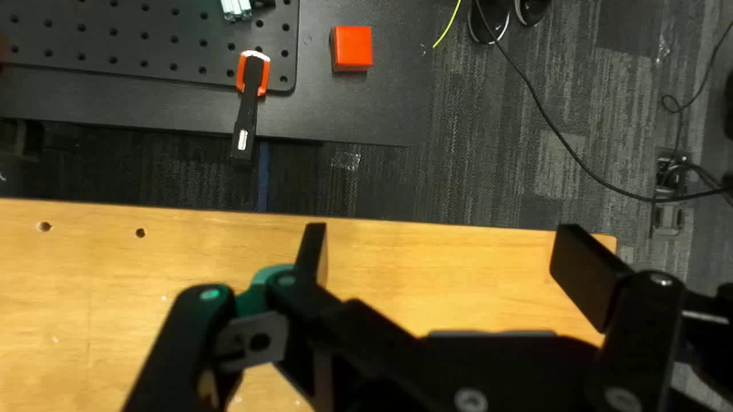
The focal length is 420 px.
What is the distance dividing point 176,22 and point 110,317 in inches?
11.46

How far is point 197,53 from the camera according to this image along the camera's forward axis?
1.325ft

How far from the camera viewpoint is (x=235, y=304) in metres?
0.11

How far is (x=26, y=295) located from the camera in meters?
0.39

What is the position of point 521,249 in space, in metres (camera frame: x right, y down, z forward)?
(0.186, 0.051, 0.512)

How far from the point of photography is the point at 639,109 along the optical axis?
1.51 m

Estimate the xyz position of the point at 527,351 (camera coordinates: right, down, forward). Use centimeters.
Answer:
(3.4, 3.1, 9.0)

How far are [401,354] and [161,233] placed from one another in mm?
394

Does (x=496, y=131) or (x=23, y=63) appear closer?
(x=23, y=63)

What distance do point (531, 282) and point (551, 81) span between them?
1.11 metres

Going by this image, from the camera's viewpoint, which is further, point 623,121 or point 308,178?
point 623,121

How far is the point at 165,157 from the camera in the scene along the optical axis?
112.3cm

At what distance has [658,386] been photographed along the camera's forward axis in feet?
0.23

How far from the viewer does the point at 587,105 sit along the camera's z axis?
1452mm

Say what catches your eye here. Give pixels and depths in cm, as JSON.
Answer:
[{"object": "black side bench", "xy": [172, 103], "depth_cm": 41.0}, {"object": "red block", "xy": [351, 48], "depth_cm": 42.7}]

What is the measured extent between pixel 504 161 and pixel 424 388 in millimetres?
1392

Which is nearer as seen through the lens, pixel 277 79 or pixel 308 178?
pixel 277 79

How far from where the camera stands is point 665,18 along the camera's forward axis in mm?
1525
